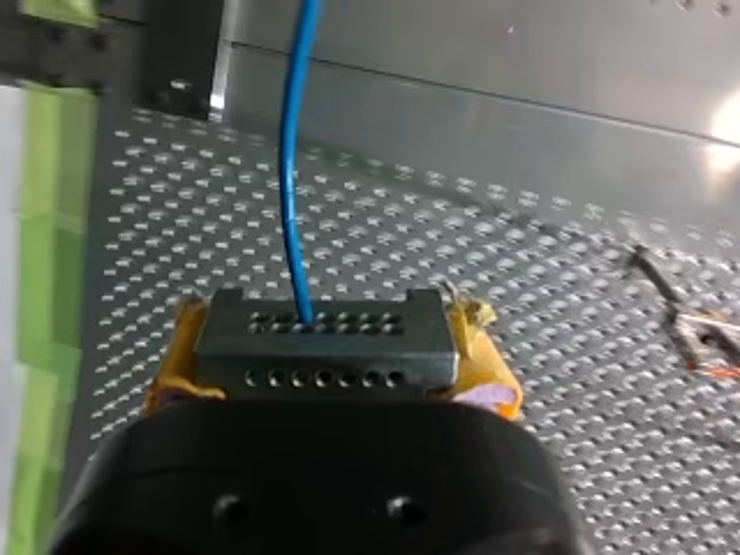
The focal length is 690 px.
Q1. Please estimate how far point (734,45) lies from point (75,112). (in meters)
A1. Around 0.431 m.

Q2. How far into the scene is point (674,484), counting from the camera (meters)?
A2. About 0.517 m.

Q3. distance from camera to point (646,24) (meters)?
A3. Around 0.431 m.

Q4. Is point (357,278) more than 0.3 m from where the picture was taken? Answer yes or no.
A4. yes

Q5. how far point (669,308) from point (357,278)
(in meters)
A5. Around 0.211 m, point to point.

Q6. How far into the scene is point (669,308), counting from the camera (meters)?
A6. It's roughly 0.478 m from the lens.

